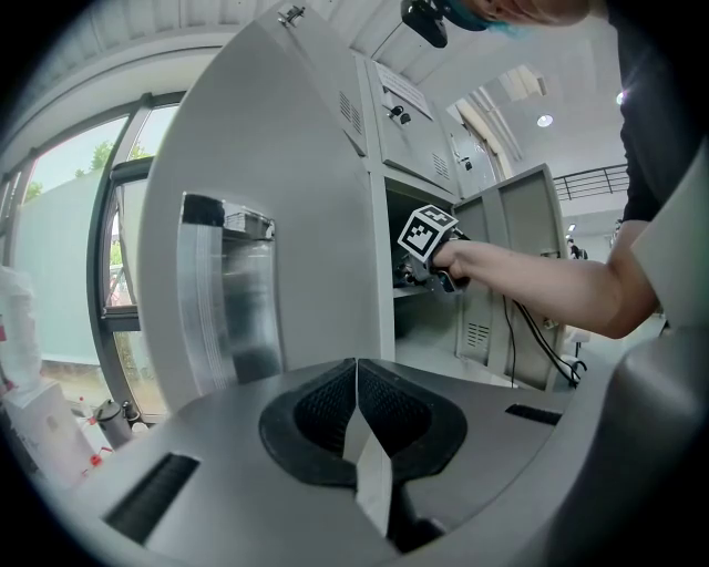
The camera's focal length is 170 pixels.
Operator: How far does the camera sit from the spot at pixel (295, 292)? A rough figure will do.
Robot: The spot at pixel (295, 292) sits about 89 mm away.
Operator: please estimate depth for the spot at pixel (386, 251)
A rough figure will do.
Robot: Estimated at 272 mm.
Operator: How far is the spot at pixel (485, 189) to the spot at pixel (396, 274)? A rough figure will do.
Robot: I'd say 286 mm.
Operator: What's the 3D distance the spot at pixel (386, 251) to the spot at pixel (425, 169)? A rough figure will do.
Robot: I'd say 247 mm.
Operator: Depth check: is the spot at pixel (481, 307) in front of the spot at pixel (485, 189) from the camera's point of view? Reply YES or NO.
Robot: NO
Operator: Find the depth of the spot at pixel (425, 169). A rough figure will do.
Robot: Somewhere near 330 mm.
